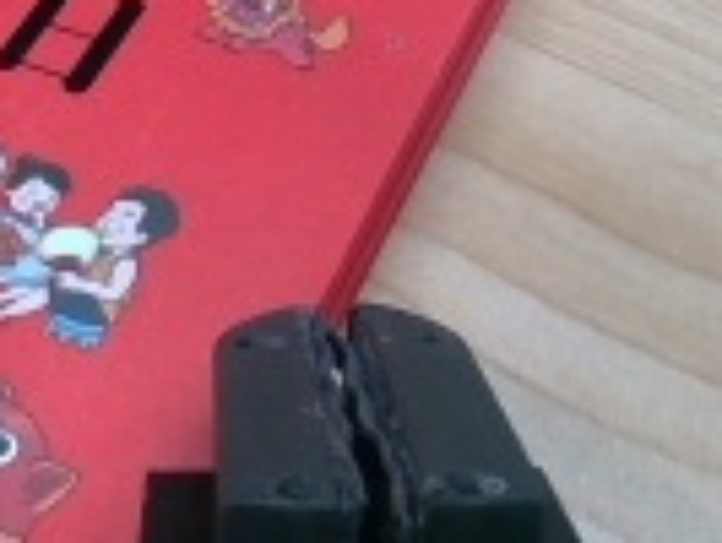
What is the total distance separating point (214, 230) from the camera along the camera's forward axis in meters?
0.10

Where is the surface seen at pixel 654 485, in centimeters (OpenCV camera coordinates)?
(2.7, 2.0, 11.5)

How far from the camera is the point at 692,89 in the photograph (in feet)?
0.47

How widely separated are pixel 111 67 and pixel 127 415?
0.131 feet

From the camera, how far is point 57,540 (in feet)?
0.28

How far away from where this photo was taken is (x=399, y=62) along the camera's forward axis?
0.12 meters

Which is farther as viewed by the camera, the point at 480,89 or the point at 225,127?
the point at 480,89

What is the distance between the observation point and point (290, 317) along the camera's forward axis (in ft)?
0.30

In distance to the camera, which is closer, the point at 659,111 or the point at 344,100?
the point at 344,100

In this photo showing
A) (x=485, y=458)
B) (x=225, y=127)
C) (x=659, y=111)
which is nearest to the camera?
(x=485, y=458)

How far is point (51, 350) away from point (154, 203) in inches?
0.66

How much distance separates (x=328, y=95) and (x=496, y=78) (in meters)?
0.04

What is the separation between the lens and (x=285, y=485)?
2.79 inches

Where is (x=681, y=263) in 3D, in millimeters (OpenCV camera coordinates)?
(33, -1, 129)

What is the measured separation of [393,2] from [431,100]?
1.1 centimetres

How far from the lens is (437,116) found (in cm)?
12.7

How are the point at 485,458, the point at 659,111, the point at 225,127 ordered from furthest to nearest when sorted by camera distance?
1. the point at 659,111
2. the point at 225,127
3. the point at 485,458

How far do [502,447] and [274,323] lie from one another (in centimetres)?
2.2

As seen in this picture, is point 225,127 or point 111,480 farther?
point 225,127

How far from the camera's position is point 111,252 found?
0.327 feet

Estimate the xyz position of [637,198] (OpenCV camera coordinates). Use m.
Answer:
(0.030, -0.008, 0.134)

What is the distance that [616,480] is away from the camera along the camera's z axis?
0.376ft
